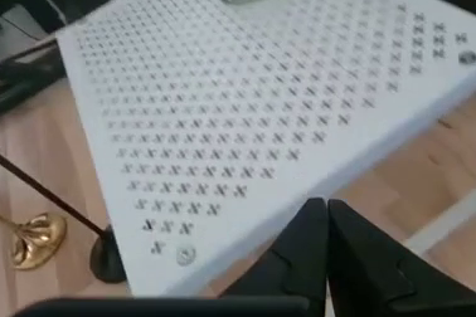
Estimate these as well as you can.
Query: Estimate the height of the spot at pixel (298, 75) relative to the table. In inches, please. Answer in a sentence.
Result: Its height is 6.1 in.
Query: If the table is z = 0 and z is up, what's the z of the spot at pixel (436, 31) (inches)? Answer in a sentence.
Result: It's 6.1 in up.
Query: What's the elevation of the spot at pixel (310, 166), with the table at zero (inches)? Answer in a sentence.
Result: Its height is 6.2 in.
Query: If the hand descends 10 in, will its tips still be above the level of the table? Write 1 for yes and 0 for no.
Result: 0
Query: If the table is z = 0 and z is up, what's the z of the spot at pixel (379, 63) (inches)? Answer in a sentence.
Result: It's 6.1 in up.
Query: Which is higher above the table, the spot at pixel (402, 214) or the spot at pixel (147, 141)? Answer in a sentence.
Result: The spot at pixel (147, 141) is higher.
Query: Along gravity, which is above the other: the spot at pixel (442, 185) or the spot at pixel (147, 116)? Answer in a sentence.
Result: It's the spot at pixel (147, 116).
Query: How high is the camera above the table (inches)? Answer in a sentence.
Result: It's 12.3 in up.
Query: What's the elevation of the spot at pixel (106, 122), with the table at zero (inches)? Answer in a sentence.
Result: It's 6.1 in up.
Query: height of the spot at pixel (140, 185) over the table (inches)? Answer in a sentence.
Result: Its height is 6.2 in.
